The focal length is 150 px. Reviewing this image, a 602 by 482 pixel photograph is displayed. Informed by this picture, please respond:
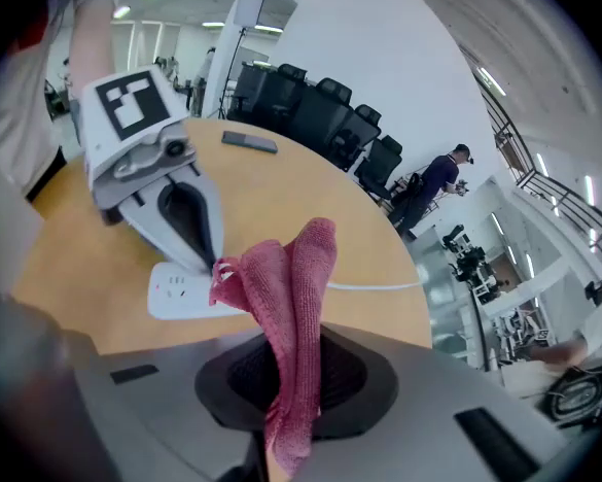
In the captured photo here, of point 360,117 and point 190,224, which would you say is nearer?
point 190,224

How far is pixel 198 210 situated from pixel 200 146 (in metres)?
0.327

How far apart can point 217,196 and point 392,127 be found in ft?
8.905

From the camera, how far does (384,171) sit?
2.132 m

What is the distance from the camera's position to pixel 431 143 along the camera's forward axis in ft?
5.692

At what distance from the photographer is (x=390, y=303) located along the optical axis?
1.054 ft

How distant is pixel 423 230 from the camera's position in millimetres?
2472

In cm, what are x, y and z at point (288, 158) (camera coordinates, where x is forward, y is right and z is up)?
(48.3, -4.1, 27.7)

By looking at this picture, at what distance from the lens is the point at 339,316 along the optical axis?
0.807 ft

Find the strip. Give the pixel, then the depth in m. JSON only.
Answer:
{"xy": [174, 288], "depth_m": 0.158}

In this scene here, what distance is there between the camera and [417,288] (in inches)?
16.04

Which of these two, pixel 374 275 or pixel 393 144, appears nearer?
pixel 374 275

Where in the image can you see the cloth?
(288,295)

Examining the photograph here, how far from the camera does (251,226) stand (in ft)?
0.883

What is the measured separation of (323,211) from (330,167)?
12.46 inches

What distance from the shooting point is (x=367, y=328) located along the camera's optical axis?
258mm

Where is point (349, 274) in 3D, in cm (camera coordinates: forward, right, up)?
(31.2, 10.1, -7.0)

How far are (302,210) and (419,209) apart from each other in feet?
6.944

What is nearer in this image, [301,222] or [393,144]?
[301,222]
